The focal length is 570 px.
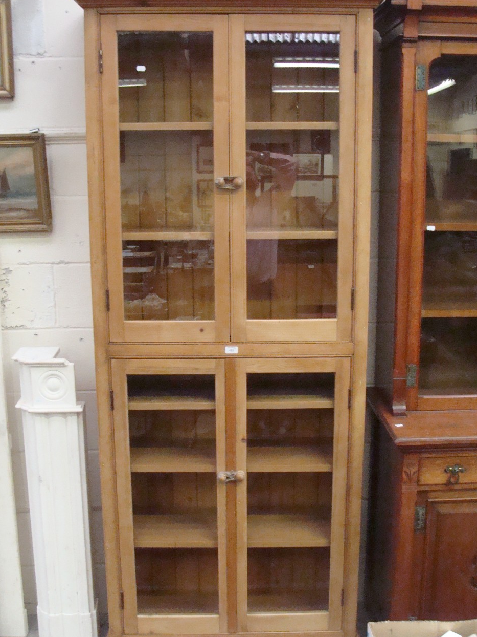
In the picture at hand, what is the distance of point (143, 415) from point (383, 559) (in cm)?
90

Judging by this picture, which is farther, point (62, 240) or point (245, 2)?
point (62, 240)

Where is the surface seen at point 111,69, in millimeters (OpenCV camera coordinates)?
(-338, -662, 1517)

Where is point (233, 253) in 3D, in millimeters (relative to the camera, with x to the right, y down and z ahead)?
(-13, -180, 1589)

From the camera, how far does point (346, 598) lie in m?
1.77

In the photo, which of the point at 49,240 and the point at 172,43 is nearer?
the point at 172,43

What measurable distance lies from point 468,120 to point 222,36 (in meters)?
0.78

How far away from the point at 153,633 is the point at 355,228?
1.38 meters

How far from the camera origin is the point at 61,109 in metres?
1.85

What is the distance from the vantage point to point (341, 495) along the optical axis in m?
1.72

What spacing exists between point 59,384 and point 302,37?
123cm

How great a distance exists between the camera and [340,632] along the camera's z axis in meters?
1.79

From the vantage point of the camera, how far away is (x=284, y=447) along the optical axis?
1785 millimetres

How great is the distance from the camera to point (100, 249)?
1577 mm

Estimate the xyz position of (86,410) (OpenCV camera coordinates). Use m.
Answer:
(-0.54, 0.32, 2.03)

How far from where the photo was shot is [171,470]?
1.75m

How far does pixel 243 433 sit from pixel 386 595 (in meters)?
0.69

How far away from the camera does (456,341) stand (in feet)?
6.06

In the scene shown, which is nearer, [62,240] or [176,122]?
[176,122]

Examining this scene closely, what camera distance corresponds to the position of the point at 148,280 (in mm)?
1659

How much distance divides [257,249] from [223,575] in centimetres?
100
